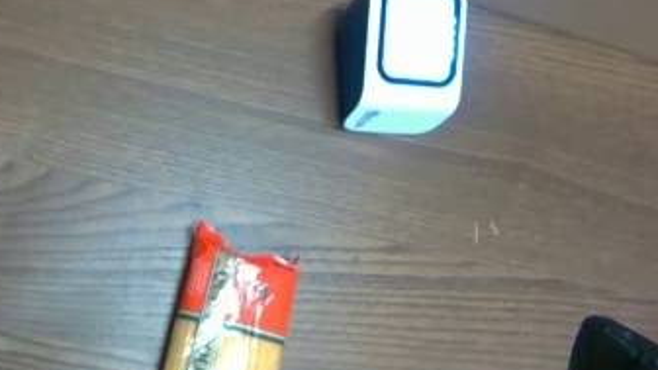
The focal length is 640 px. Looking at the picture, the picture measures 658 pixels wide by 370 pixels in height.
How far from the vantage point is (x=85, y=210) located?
0.47m

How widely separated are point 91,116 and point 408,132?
0.925 feet

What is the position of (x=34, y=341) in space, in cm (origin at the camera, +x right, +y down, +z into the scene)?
(-20.9, 11.2, 43.5)

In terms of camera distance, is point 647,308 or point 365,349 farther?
point 647,308

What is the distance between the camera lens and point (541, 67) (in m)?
0.68

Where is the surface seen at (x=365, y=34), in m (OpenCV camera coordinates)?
(0.028, -0.123, 0.520)

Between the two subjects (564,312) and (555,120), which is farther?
(555,120)

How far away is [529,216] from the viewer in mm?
630

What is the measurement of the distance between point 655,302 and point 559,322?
0.11m

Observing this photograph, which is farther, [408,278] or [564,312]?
[564,312]

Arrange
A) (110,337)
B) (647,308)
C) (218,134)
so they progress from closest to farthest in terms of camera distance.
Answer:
(110,337) < (218,134) < (647,308)

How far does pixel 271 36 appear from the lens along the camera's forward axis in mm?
562

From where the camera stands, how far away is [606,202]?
0.67 metres

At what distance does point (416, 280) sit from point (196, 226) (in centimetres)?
19.5

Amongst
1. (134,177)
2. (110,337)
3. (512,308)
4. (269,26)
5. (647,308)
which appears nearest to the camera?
(110,337)

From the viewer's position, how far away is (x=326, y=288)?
1.746 feet

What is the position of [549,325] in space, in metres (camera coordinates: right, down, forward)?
(0.190, 0.122, 0.611)

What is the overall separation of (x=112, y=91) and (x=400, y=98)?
23.4 cm

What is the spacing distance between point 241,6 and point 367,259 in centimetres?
24.6

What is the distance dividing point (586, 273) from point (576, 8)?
0.26 metres

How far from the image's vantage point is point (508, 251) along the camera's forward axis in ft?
2.01

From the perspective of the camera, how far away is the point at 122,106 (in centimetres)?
49.4

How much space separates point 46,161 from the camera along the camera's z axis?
46.1 centimetres
